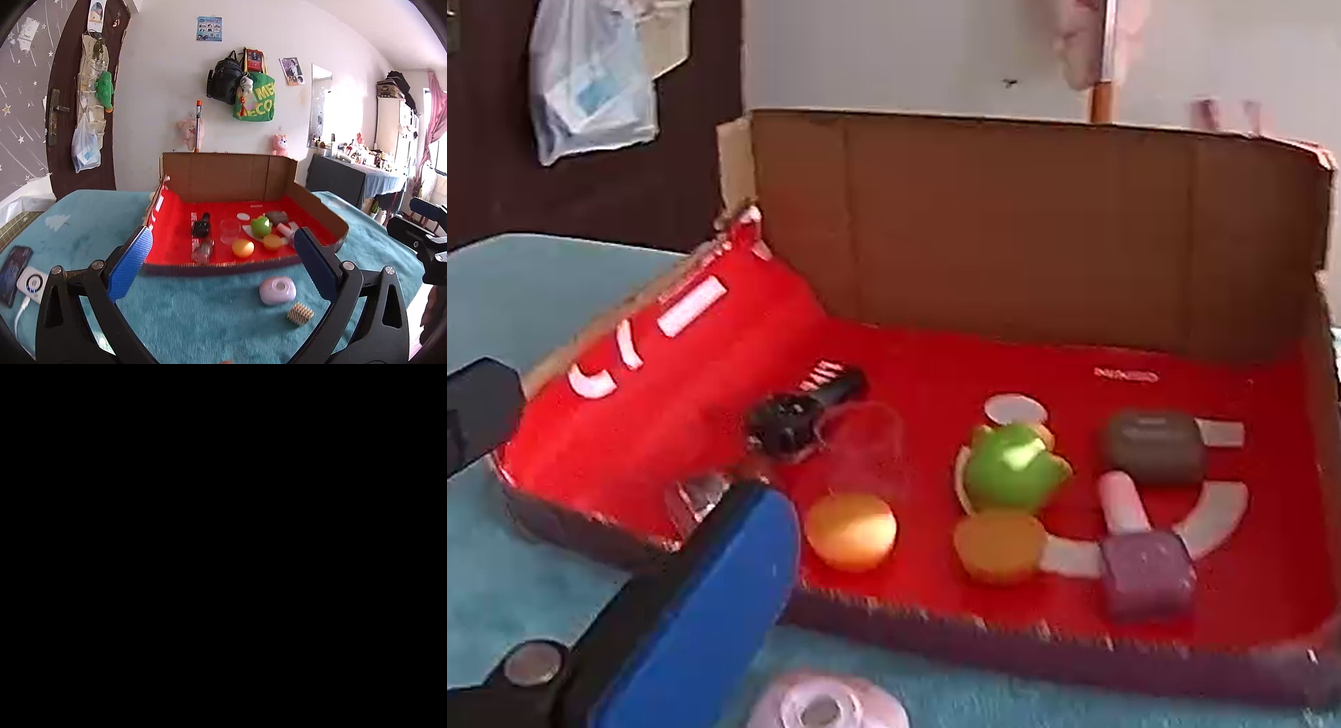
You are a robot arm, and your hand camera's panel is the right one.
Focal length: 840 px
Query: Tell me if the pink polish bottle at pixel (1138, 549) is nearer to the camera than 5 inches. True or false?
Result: False.
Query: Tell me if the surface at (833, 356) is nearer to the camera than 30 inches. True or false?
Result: True.
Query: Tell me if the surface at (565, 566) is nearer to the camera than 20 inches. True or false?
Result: True.
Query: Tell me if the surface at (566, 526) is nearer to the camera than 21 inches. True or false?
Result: True.
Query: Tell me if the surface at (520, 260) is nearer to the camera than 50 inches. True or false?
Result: True.
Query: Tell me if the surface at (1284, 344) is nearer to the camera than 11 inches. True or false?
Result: False.
